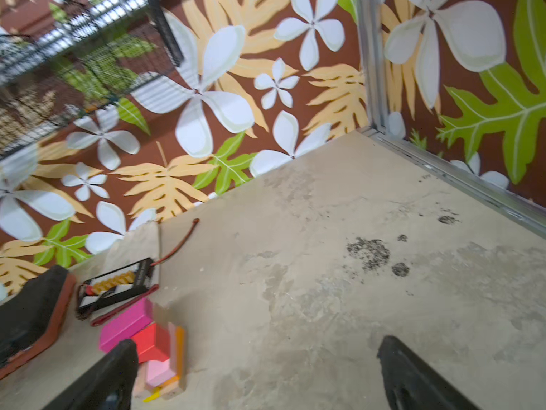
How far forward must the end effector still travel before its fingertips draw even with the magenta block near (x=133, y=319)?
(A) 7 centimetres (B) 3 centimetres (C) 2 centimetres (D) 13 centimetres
(D) 13 centimetres
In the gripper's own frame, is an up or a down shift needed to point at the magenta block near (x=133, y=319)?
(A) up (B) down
(B) down
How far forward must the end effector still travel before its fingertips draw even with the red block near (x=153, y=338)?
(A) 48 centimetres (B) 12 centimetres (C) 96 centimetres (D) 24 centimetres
(B) 12 centimetres
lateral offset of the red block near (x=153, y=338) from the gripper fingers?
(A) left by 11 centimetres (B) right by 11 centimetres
(A) left by 11 centimetres
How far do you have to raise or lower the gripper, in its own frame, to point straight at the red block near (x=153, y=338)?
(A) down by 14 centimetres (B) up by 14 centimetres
(A) down by 14 centimetres
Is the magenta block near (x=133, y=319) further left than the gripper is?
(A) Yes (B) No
(A) Yes
